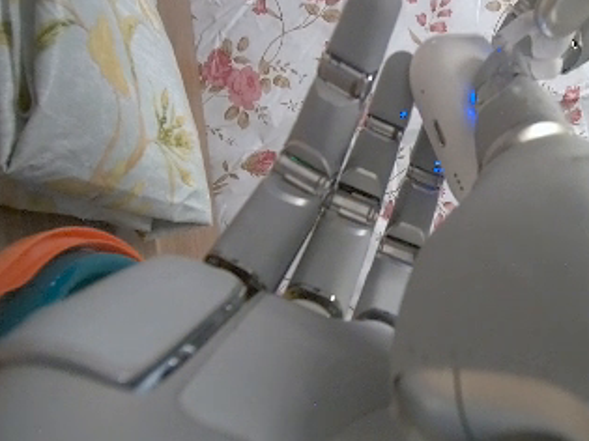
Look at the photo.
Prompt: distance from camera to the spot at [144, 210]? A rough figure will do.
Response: 345mm

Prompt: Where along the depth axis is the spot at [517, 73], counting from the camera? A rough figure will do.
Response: 94mm

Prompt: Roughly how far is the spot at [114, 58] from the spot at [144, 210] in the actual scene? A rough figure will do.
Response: 99mm

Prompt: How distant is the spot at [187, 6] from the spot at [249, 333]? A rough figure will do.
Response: 699mm

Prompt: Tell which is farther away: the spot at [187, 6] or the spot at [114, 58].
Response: the spot at [187, 6]

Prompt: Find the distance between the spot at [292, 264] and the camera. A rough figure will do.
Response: 119mm

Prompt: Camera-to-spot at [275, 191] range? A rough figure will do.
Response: 112mm

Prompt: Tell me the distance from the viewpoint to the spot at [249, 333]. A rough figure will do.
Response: 75mm

